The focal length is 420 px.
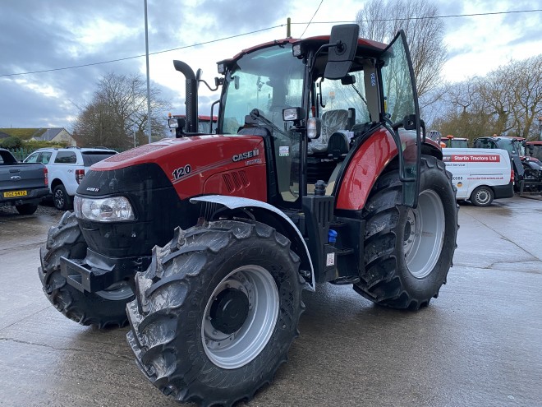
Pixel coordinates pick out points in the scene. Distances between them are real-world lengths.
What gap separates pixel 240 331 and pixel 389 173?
2023mm

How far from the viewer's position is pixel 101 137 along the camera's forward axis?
32.9m

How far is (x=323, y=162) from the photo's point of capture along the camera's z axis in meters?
4.12

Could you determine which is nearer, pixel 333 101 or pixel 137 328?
pixel 137 328

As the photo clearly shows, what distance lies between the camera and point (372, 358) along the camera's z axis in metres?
3.25

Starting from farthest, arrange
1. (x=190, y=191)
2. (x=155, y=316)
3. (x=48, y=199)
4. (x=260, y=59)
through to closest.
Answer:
(x=48, y=199)
(x=260, y=59)
(x=190, y=191)
(x=155, y=316)

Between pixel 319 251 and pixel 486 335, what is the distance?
1728 millimetres

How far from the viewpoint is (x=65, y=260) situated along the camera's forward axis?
118 inches

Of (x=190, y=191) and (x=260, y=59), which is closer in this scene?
(x=190, y=191)

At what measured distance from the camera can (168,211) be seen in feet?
9.48

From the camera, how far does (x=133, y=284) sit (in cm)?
308

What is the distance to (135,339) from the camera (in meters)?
2.39

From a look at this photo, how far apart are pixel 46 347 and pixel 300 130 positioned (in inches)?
106

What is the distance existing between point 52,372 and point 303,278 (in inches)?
75.4

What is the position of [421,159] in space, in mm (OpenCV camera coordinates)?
(1449, -419, 4074)

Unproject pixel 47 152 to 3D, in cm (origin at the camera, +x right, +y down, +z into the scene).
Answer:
(-676, -154, 1280)

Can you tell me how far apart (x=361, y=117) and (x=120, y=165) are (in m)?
2.35

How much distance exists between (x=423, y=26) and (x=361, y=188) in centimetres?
2130

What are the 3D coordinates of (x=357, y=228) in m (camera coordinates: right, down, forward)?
(0.72, 0.21, 3.54)

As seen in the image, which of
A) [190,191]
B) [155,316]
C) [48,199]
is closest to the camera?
[155,316]

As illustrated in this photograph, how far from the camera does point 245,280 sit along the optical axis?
287 centimetres

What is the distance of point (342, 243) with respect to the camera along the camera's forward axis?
3.64 meters

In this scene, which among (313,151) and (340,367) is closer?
(340,367)
